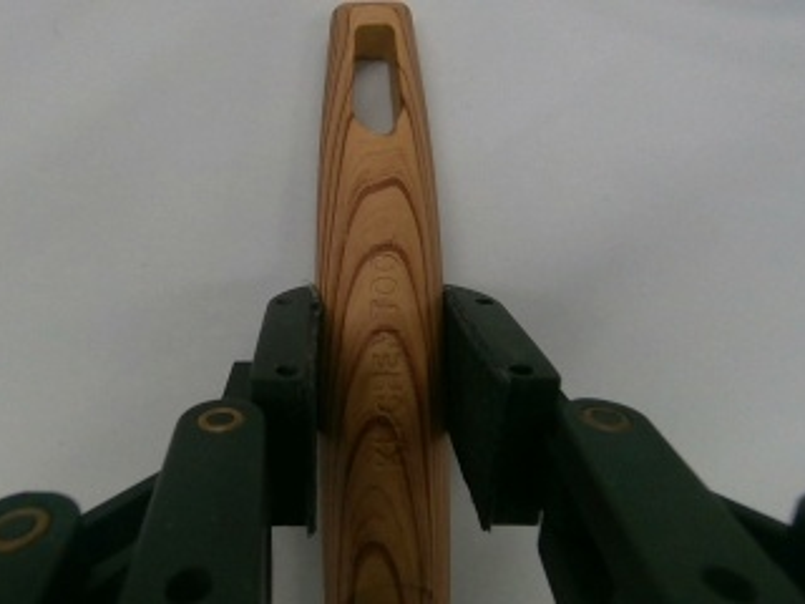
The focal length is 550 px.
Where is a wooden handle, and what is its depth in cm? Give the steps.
Position in the image: (378, 240)
Edge pixels: (326, 305), (441, 303)
Size in pixels = sqrt((441 - 326)^2 + (305 - 303)^2) = 115 px
True size: about 1.9 cm
Depth = focal length * true size / size in pixels = 550 * 1.9 / 115 = 9.1 cm
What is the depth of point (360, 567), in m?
0.081
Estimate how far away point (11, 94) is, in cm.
11.4
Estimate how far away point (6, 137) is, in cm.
11.4
